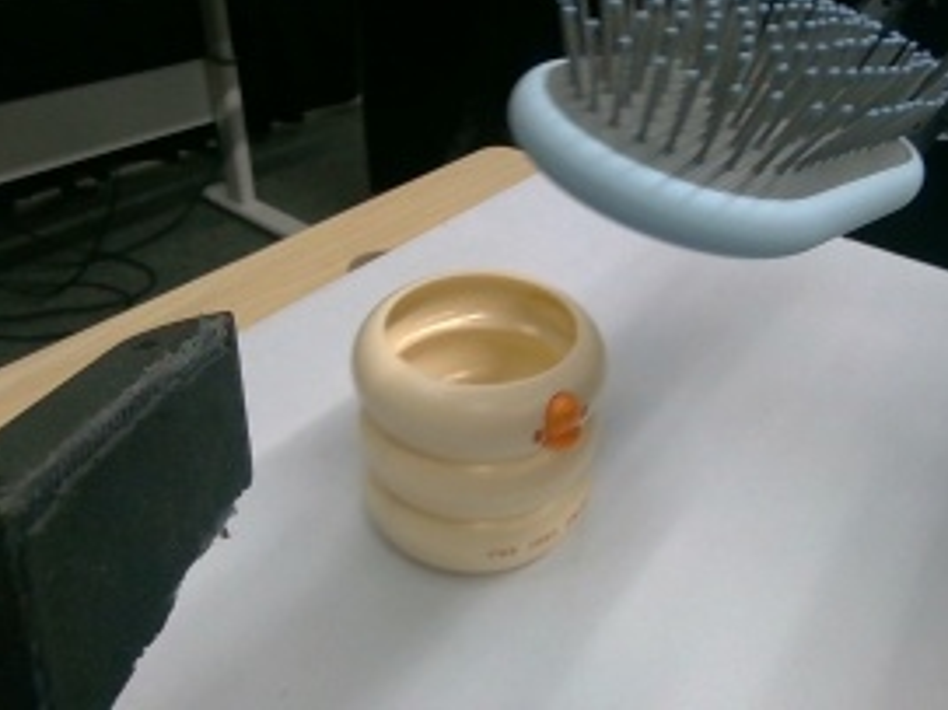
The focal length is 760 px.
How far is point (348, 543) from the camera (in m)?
0.331
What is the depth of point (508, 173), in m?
0.709
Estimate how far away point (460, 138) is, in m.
1.666
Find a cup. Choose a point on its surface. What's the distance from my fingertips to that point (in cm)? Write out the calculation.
Where the fingertips would meet: at (614, 340), depth ≈ 11.4 cm
Cup: at (477, 417), depth ≈ 27.2 cm
Ahead = object depth - fingertip depth = 27.2 - 11.4 = 15.8 cm
Right of the fingertips ≈ -3.5 cm
Down from the fingertips ≈ 3.8 cm
Straight-line distance = sqrt(ahead^2 + right^2 + down^2) = sqrt(15.8^2 + (-3.5)^2 + 3.8^2) = 16.6 cm
